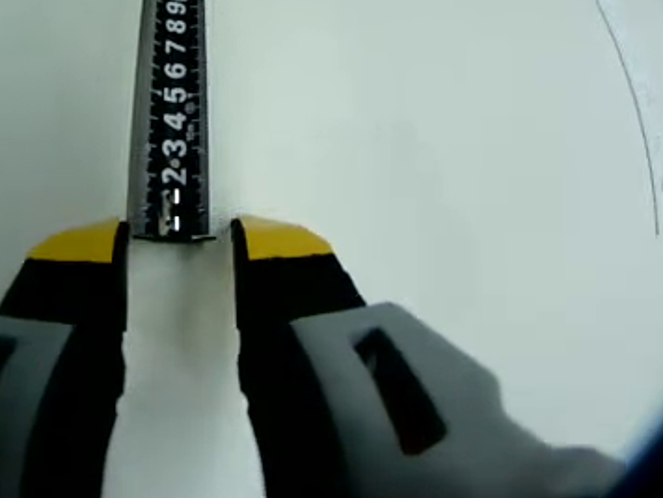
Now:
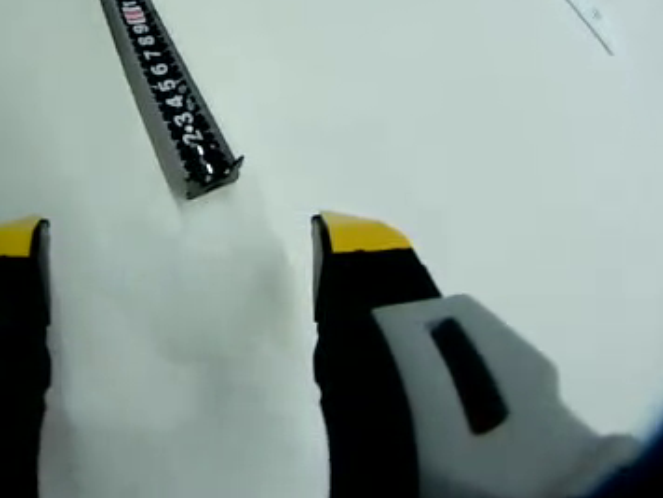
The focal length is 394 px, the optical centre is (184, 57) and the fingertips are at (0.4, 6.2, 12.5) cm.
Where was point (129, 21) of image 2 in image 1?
out of view
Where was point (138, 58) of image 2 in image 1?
[156, 39]
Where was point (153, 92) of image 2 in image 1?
[155, 77]
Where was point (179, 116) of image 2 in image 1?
[172, 112]
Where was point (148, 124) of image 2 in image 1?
[136, 96]
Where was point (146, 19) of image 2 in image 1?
out of view
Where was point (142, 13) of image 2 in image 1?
out of view
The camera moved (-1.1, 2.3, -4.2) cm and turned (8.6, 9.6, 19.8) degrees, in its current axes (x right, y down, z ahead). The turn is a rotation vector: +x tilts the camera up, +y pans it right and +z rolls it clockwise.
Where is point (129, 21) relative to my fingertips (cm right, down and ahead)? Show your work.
In image 1: out of view, so can't triangulate
Estimated depth: about 20.9 cm
Right of the camera = (x - centre x) * depth / focal length = (129 - 184) * 20.9 / 394 = -2.9 cm
Down from the camera = (y - centre y) * depth / focal length = (21 - 57) * 20.9 / 394 = -1.9 cm
From the fingertips = (right, down, depth) - fingertips = (-2.9, -1.9, 20.9) - (0.4, 6.2, 12.5) = (-3.3, -8.1, 8.4) cm
If I closed now, would that point be between the fingertips? no
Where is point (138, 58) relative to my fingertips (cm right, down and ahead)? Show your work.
In image 1: (156, 39)
Lens distortion: small
With the camera's turn undone = (156, 39) rotated by (-8.6, -9.6, -19.8) degrees = (95, 120)
Disparity in y = 120 - 58 = 62 px
Pixels from centre = 120 - 57 = 63 px
Depth = (focal length * move down - pixels from centre * move ahead) / disparity = (394 * 2.3 - 63 * (-4.2)) / 62 = (906.2 - (-264.6)) / 62 = 1170.8 / 62 = 18.9 cm
Right of the camera = (x - centre x) * depth / focal length = (138 - 184) * 18.9 / 394 = -2.2 cm
Down from the camera = (y - centre y) * depth / focal length = (58 - 57) * 18.9 / 394 = 0.0 cm
From the fingertips = (right, down, depth) - fingertips = (-2.2, 0.0, 18.9) - (0.4, 6.2, 12.5) = (-2.6, -6.2, 6.4) cm
If I closed now, would that point be between the fingertips? no
